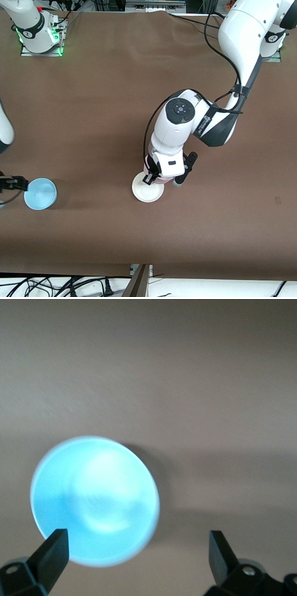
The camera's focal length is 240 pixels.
[INFO] Euclidean distance to the blue bowl at pixel (94, 501) from fingertips: 0.11 m.
